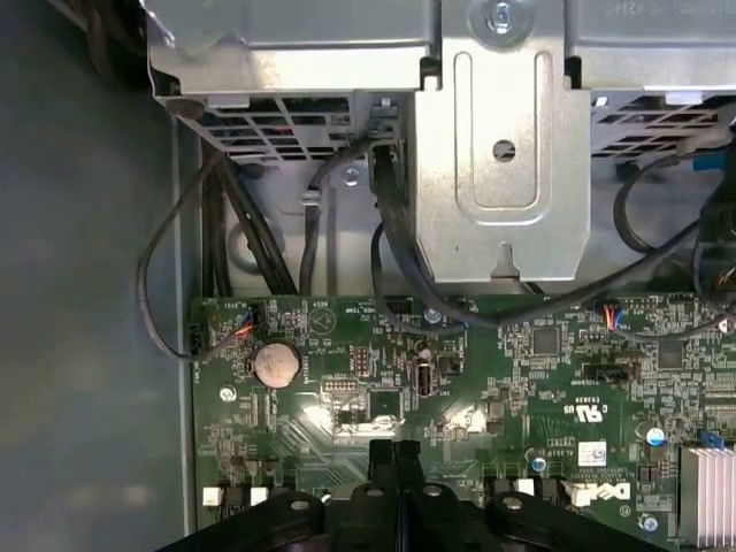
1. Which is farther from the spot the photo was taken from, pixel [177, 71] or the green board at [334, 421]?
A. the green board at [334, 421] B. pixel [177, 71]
A
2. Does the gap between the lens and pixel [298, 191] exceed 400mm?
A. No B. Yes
A
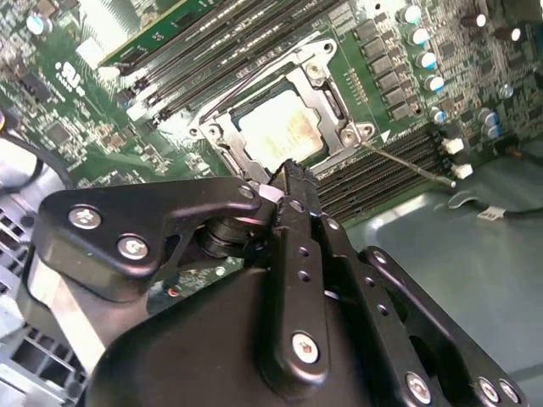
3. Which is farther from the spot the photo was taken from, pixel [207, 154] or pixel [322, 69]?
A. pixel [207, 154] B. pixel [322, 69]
A
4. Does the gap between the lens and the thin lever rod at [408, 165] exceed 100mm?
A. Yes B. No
A
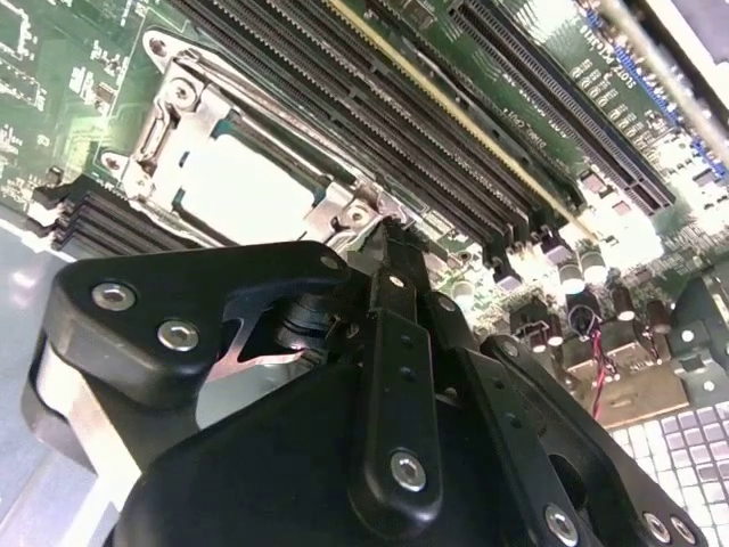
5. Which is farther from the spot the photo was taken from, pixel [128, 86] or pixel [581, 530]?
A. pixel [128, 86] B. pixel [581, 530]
A
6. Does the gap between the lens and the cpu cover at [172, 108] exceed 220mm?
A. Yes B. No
B
